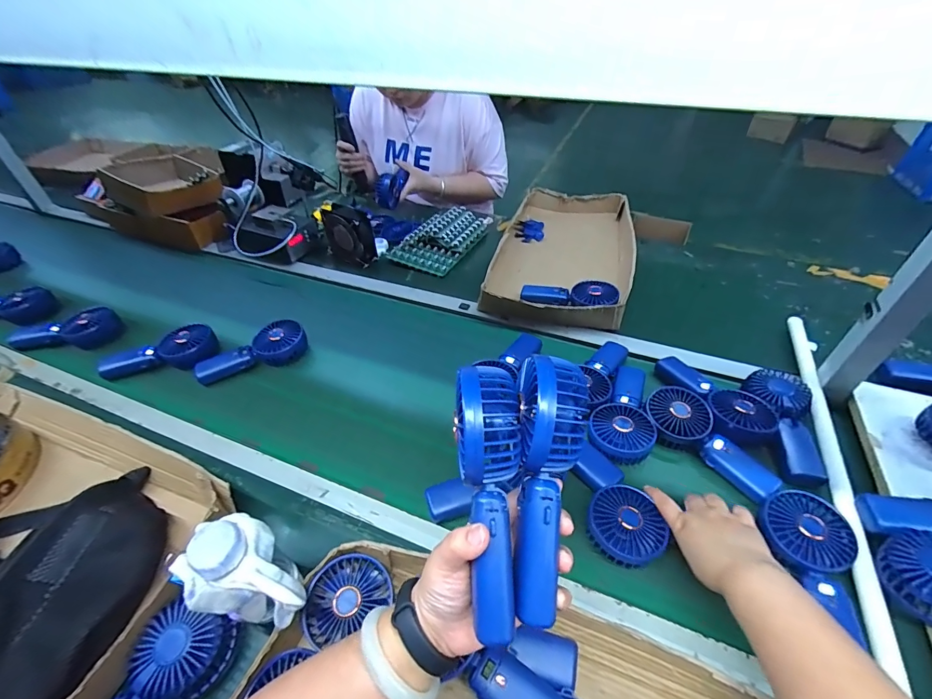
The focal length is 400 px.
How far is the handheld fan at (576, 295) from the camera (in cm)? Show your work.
Opposite edges: (519, 293), (619, 293)
Actual size ≈ 19.5 cm
Apparent size = 619 − 519 = 100 px
Depth = focal length × actual size ÷ apparent size = 400 × 19.5 ÷ 100 = 78.0 cm
